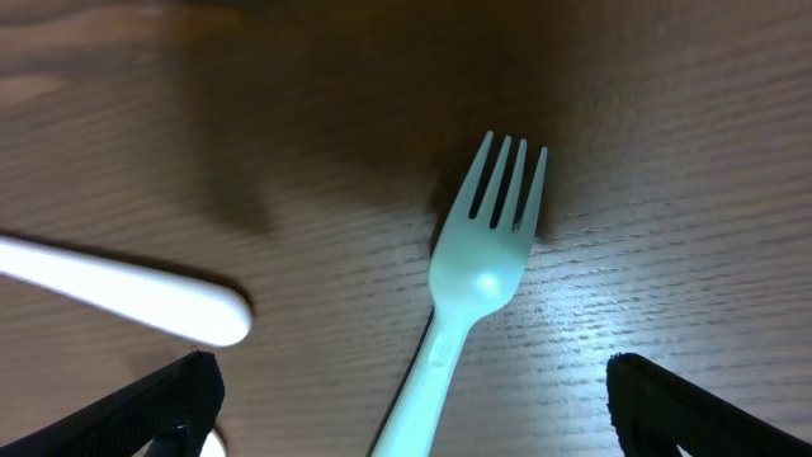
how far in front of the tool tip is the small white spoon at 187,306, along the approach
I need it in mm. Approximately 43 millimeters
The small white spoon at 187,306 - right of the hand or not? No
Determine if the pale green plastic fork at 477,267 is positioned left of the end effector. No
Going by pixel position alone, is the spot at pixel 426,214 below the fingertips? No
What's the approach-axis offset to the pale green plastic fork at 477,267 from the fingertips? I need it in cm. Approximately 2.7 centimeters
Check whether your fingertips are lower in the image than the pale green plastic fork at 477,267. Yes
